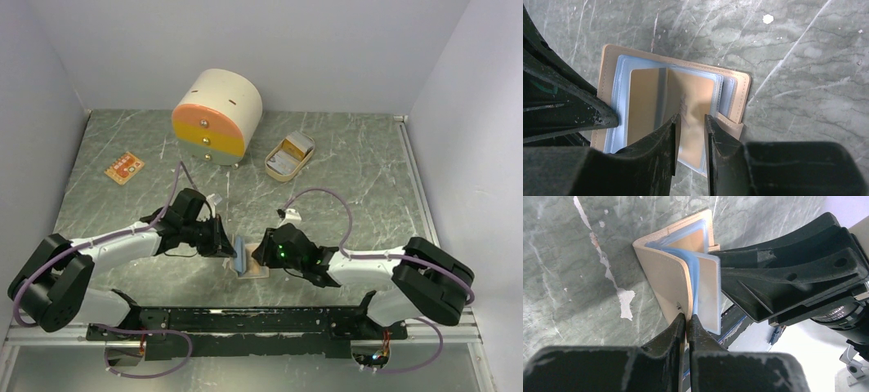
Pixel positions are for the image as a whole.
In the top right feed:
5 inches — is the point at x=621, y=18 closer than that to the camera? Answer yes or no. no
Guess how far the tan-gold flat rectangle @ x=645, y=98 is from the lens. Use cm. 16.1 centimetres
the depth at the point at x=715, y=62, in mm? 159 millimetres
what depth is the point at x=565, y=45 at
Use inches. 12.5 inches
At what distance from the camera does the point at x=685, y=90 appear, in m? 0.170 metres
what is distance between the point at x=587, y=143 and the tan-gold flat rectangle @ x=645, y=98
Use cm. 22.4 centimetres
